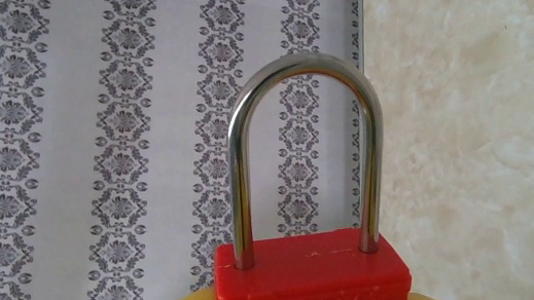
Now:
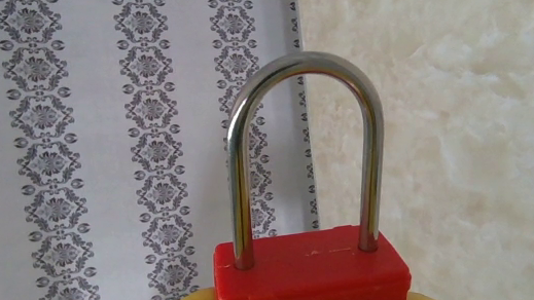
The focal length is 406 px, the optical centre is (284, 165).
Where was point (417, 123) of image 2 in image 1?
[479, 213]
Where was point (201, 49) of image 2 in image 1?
[268, 119]
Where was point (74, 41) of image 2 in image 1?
[160, 100]
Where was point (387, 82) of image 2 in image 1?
[450, 171]
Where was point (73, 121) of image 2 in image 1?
[147, 171]
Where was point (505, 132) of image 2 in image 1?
out of view
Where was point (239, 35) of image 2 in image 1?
[303, 110]
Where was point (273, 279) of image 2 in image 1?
on the gripper
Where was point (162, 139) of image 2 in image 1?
[222, 197]
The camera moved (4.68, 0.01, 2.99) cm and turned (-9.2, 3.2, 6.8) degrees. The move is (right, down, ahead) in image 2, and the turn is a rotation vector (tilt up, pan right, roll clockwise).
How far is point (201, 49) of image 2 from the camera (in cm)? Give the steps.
In image 1: (268, 119)
Lens distortion: small
With the camera's turn undone = (268, 119) rotated by (9.2, -3.2, -6.8) degrees = (235, 55)
Parallax in x = 235 - 201 = 34 px
Pixels from centre = 235 - 284 = -49 px
Depth = (focal length · move right - pixels from centre · move ahead) / parallax = (406 · 4.68 - (-49) · 2.99) / 34 = (1900.08 - (-146.51)) / 34 = 2046.59 / 34 = 60.2 cm
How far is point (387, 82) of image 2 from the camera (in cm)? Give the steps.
In image 1: (450, 171)
Lens distortion: small
With the camera's turn undone = (450, 171) rotated by (9.2, -3.2, -6.8) degrees = (422, 88)
Parallax in x = 422 - 387 = 35 px
Pixels from centre = 422 - 284 = 138 px
Depth = (focal length · move right - pixels from centre · move ahead) / parallax = (406 · 4.68 - 138 · 2.99) / 35 = (1900.08 - 412.62) / 35 = 1487.46 / 35 = 42.5 cm
